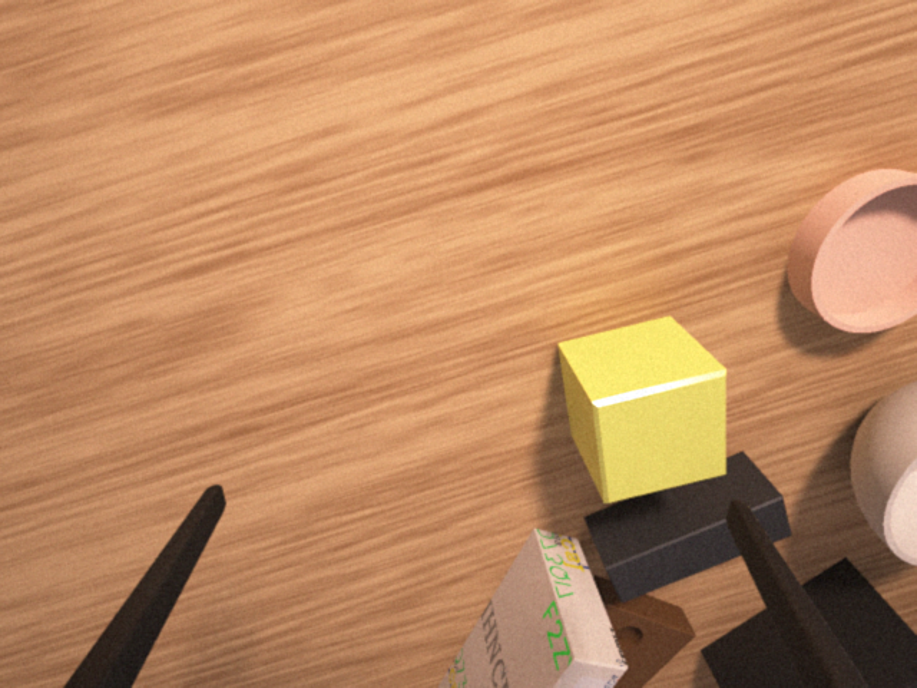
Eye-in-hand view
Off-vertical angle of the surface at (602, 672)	88 degrees
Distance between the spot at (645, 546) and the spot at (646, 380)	9 cm
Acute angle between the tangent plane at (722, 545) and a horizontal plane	0 degrees
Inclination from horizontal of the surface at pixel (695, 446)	0 degrees
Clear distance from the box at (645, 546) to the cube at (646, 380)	4 cm
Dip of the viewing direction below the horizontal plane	62 degrees
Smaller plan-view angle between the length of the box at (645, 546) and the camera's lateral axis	24 degrees
